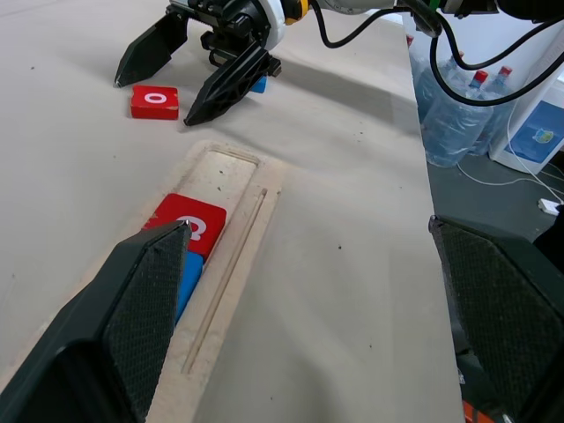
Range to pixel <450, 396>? 138 millimeters
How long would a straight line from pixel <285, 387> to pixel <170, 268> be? 69 millimeters
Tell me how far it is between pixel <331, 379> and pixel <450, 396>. 51 millimeters
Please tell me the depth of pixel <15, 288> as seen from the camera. 129 millimeters
